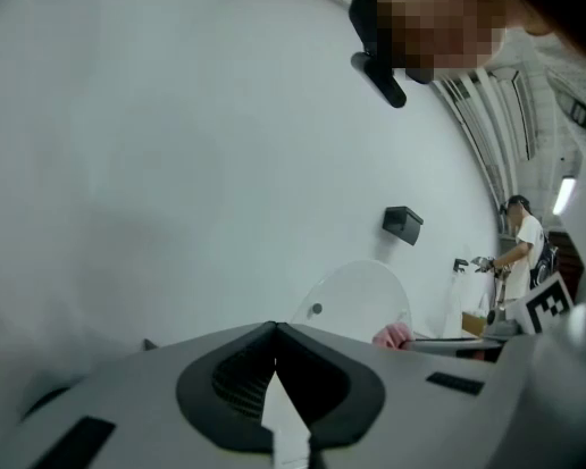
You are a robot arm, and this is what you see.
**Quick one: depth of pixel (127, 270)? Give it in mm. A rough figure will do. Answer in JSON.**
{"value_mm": 359}

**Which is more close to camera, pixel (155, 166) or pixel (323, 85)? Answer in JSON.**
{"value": "pixel (155, 166)"}

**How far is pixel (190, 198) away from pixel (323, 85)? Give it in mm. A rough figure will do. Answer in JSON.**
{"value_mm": 692}

